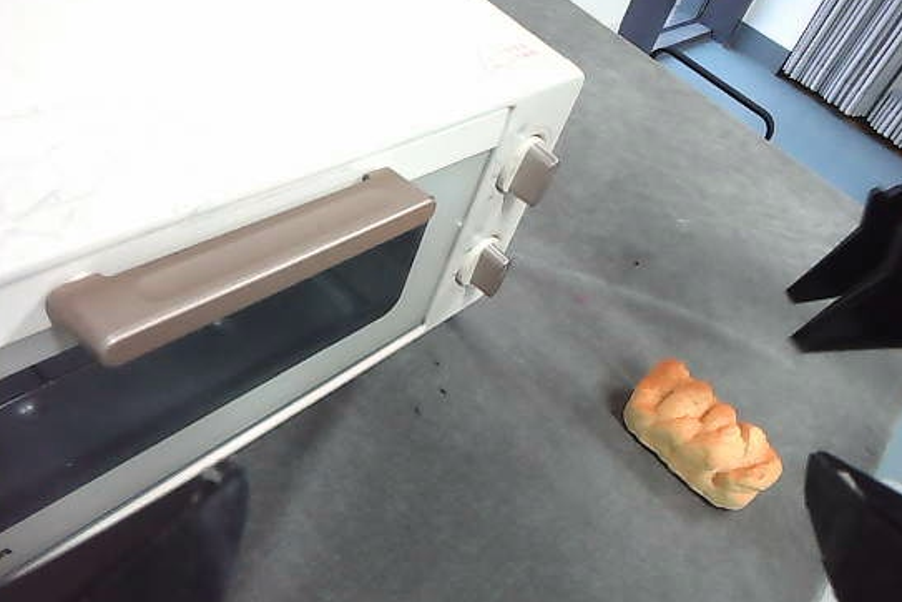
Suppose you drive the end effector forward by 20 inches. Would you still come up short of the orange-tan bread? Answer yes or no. no
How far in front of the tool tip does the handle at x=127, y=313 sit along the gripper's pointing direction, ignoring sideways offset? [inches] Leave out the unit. 3.7
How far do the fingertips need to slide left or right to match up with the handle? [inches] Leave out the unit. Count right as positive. -4.5
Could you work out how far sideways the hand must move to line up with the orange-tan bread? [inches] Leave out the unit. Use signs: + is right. 4.7
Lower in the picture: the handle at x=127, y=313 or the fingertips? the fingertips
